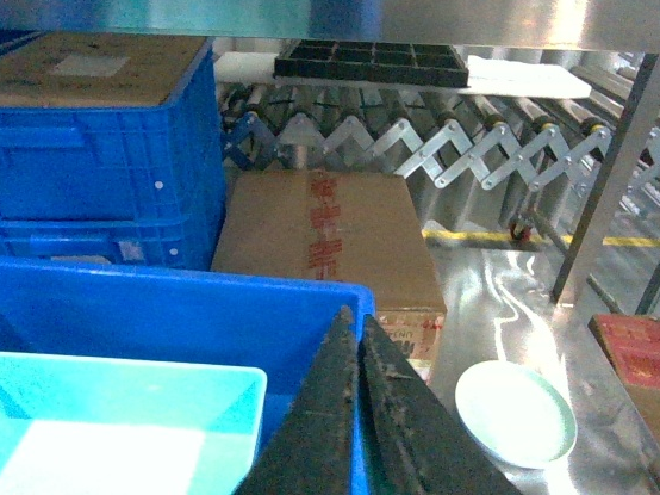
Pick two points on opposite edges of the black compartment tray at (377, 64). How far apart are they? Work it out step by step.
Actual span: about 46.5 cm
Edge pixels: (276, 59), (468, 69)
Span in the image = sqrt((468 - 276)^2 + (69 - 59)^2) = 192 px
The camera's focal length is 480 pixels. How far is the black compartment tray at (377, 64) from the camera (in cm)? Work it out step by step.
Depth = focal length * actual span / span in the image = 480 * 46.5 / 192 = 116.2 cm
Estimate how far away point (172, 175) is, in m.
0.630
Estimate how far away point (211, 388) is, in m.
0.501
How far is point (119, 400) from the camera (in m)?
0.520
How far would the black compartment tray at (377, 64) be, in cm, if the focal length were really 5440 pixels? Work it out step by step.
Depth = focal length * actual span / span in the image = 5440 * 46.5 / 192 = 1317.5 cm
